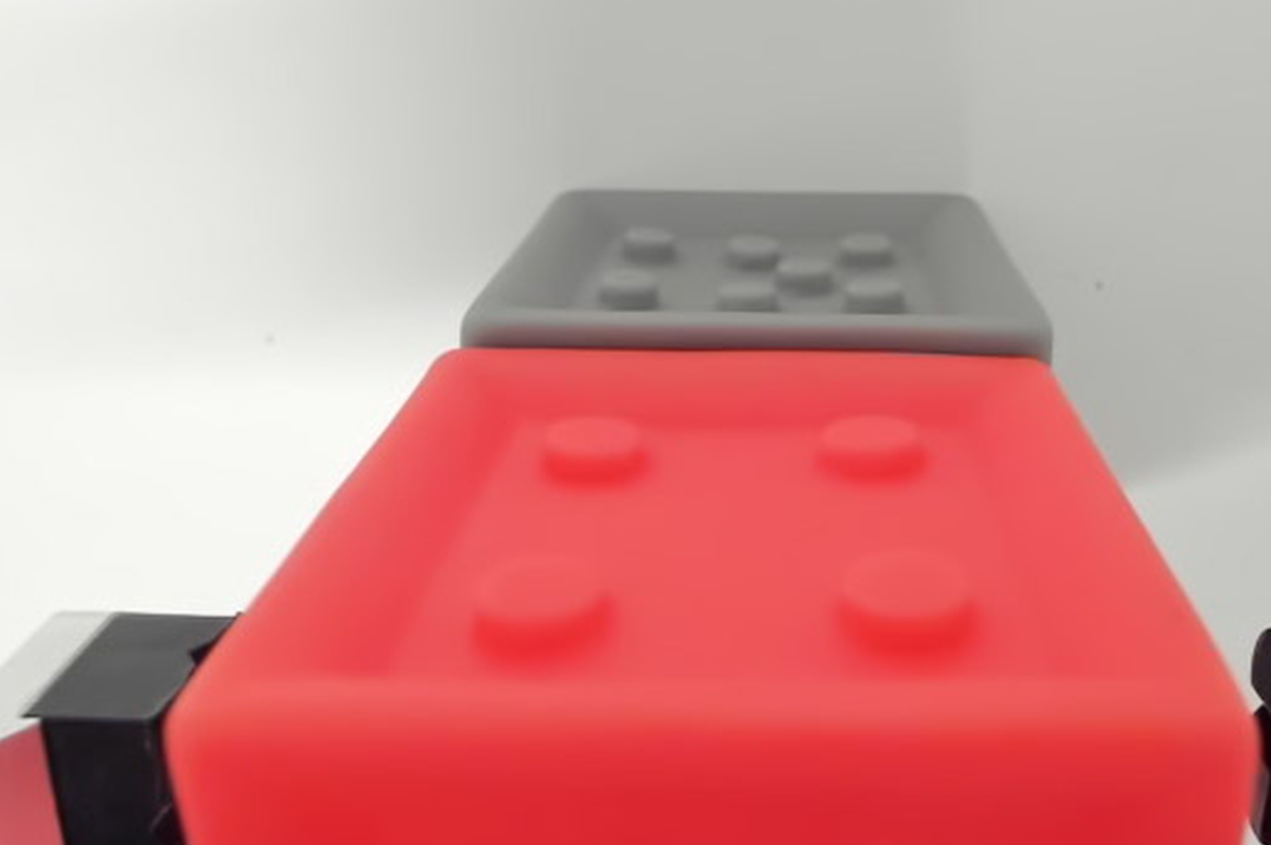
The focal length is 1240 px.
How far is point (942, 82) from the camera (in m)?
0.156
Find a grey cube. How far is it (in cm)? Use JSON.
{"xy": [672, 271], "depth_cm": 13.4}
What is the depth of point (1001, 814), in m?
0.063
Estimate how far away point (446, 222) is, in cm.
16.2
